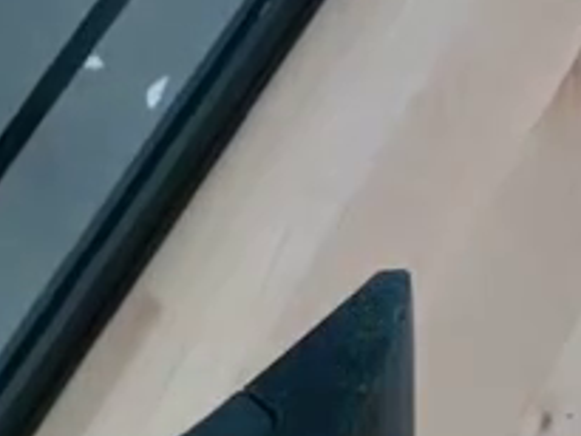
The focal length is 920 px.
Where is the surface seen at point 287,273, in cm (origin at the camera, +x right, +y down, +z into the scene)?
(0.0, 2.0, 34.4)

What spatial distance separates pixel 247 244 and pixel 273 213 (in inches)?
0.59

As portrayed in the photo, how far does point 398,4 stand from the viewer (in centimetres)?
36.3

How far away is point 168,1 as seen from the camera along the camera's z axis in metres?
1.735

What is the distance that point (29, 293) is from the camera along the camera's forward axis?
64.79 inches

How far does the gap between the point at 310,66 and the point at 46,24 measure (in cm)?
160.7

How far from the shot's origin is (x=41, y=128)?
1776 mm

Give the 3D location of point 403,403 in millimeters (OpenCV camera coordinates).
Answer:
(12, 18, 93)

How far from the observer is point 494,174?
31.7 centimetres

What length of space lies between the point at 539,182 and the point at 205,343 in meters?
0.136

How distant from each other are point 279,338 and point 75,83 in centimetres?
151.8

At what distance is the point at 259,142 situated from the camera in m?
0.373

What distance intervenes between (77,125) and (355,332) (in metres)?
1.696

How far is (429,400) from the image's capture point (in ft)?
0.986

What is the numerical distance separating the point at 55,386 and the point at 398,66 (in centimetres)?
17.9

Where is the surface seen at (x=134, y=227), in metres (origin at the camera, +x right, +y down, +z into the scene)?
(-0.057, 0.003, 0.364)

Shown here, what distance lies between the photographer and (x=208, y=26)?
5.442 feet

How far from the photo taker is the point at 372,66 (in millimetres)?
358
